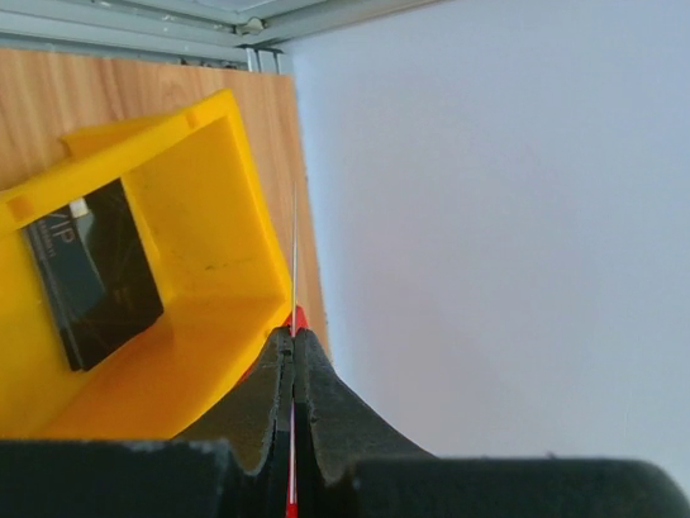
* **further back: the surface at (270,380) or the surface at (579,50):** surface at (579,50)
* **the surface at (277,393) distance from lens (centimetres):** 9.7
* **Distance (the surface at (409,356), the surface at (579,50)) (centimetres):** 28.1
